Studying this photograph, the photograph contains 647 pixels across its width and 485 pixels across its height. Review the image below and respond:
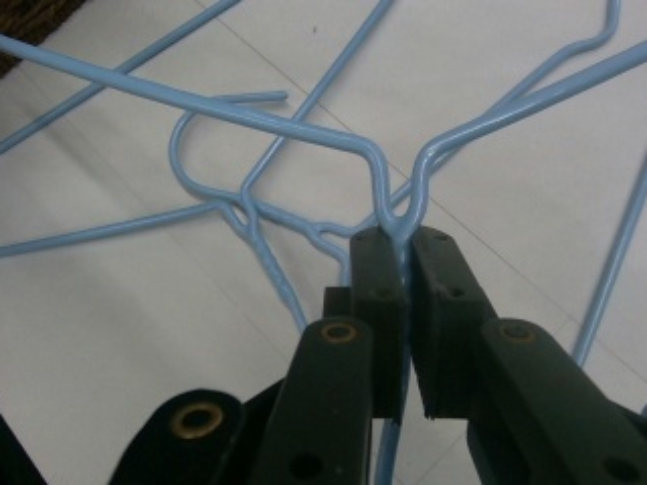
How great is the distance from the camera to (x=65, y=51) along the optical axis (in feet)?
0.802

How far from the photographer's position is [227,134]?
215 mm

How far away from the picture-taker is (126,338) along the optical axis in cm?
20.3

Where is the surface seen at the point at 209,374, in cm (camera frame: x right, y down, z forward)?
(-4.8, 5.7, 19.2)

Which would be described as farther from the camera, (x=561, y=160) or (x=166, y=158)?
(x=166, y=158)

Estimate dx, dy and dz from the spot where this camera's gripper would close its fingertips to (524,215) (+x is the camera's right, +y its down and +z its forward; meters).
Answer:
(0.067, -0.018, 0.068)

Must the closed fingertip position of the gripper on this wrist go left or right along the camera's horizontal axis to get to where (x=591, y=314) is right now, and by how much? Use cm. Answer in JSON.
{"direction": "right", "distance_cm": 8.8}

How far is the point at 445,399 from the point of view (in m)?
0.075

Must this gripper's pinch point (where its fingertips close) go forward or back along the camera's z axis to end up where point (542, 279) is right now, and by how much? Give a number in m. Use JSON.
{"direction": "forward", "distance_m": 0.061}

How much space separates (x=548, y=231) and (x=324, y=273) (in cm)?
9.6

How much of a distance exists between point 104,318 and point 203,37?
0.481ft

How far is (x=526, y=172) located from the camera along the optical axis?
0.183m

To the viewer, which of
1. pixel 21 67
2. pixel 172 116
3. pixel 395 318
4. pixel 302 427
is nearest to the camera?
pixel 302 427

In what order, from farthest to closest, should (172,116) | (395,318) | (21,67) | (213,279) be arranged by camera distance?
1. (21,67)
2. (172,116)
3. (213,279)
4. (395,318)

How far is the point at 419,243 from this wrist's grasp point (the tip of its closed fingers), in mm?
19

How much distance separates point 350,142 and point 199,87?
146 mm

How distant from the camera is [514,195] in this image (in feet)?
0.596

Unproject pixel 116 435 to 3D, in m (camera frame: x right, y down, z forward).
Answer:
(-0.088, 0.083, 0.194)

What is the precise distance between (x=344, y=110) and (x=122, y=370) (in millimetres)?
154

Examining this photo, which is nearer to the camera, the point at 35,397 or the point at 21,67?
the point at 35,397

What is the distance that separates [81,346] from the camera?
0.207 metres

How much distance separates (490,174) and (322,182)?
74 mm

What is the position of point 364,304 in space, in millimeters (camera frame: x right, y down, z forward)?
(7, 11, 77)

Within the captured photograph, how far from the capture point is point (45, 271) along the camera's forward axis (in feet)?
0.717

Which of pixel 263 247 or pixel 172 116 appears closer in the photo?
pixel 263 247

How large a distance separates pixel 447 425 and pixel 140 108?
20.7 centimetres

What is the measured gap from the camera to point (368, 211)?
193 millimetres
